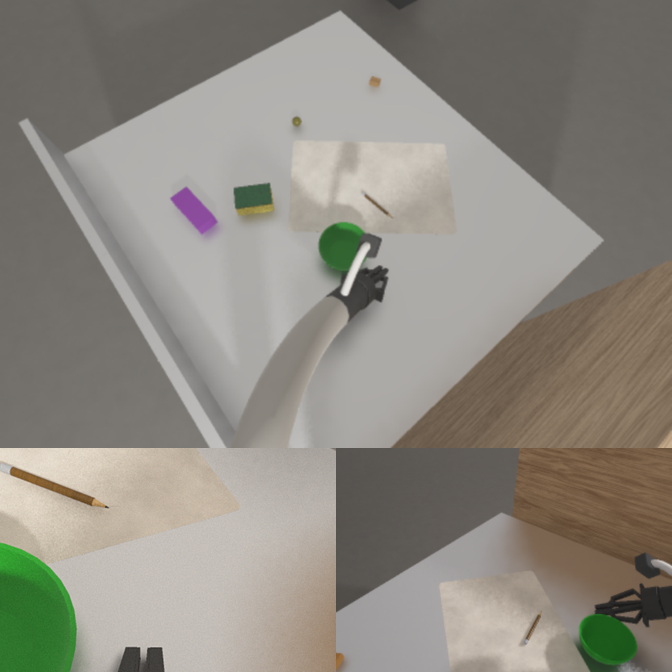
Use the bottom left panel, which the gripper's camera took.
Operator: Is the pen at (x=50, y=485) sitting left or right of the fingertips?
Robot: left
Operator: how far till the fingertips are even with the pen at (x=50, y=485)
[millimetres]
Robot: 92 millimetres
